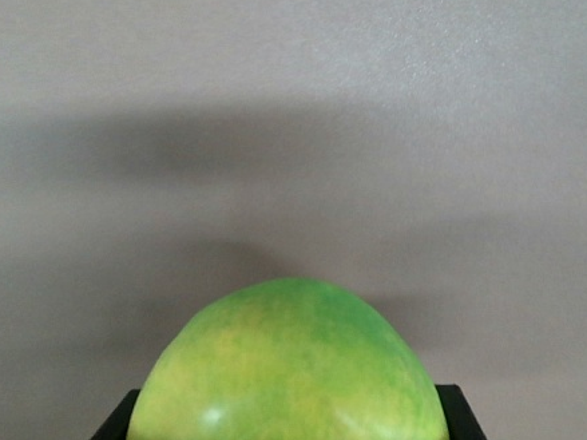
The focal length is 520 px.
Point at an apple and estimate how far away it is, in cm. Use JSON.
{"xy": [289, 413], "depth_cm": 10.7}
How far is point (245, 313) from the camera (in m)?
0.123
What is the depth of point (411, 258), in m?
0.228
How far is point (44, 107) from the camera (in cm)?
20.8
